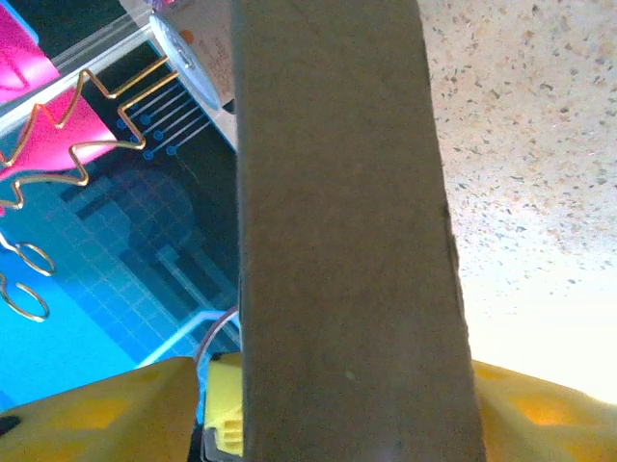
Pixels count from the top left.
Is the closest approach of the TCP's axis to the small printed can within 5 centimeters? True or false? False.
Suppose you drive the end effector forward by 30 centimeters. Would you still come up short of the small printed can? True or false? False.
